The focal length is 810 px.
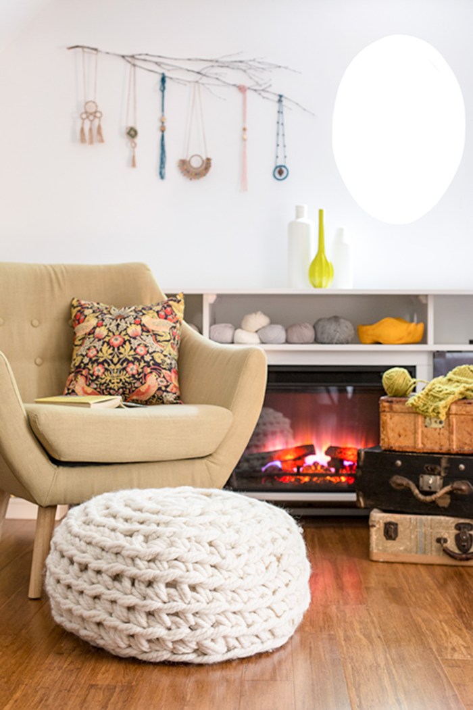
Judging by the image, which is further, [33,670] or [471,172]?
[471,172]

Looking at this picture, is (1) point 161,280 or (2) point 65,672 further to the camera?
(1) point 161,280

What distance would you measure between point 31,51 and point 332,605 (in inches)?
109

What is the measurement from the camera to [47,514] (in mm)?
2229

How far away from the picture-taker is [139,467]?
2.31 metres

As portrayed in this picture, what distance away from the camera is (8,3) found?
3.31 m

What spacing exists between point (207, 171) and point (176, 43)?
1.96ft

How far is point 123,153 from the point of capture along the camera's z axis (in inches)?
143

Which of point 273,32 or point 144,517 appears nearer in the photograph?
point 144,517

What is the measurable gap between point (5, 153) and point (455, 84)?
80.5 inches

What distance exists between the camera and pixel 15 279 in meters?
2.93

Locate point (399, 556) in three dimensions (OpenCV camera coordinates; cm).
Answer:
(51, 63, 255)

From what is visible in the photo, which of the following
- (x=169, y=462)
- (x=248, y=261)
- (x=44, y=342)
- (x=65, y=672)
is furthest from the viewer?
(x=248, y=261)

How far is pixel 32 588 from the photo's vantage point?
7.13ft

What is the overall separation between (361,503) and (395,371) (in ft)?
1.53

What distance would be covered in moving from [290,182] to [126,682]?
2.49 m

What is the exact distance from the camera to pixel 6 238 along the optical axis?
362cm

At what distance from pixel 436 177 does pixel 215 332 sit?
1.30 m

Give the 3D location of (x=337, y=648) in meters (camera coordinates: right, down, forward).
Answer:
(0.23, 0.66, 1.82)

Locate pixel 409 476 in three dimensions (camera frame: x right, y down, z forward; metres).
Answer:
(0.56, 0.39, 2.62)

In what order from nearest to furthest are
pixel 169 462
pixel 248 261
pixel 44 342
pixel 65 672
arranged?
1. pixel 65 672
2. pixel 169 462
3. pixel 44 342
4. pixel 248 261

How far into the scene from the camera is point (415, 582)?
2.33 meters

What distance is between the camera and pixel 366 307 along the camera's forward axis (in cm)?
357
